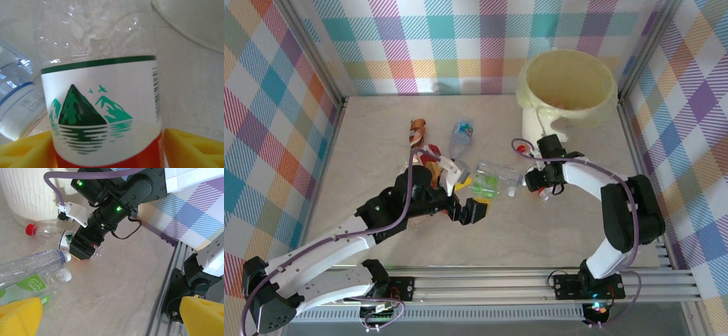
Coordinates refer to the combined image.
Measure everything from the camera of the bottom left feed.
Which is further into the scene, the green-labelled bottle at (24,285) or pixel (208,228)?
pixel (208,228)
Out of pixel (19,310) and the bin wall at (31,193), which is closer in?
pixel (19,310)
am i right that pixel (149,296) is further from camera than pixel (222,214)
no
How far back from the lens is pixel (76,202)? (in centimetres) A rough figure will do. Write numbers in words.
thirty-nine centimetres
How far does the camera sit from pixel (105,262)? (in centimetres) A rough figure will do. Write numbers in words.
forty-four centimetres
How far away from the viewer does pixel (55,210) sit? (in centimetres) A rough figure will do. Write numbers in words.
thirty-seven centimetres
